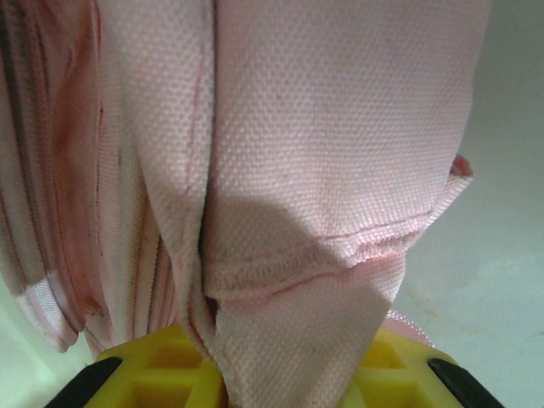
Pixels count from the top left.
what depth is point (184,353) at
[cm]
7.1 cm
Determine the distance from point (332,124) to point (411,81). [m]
0.018 m
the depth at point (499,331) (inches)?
5.2 in
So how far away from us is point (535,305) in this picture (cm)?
12.0 cm
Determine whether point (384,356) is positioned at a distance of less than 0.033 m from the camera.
no
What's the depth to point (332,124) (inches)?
2.4 in
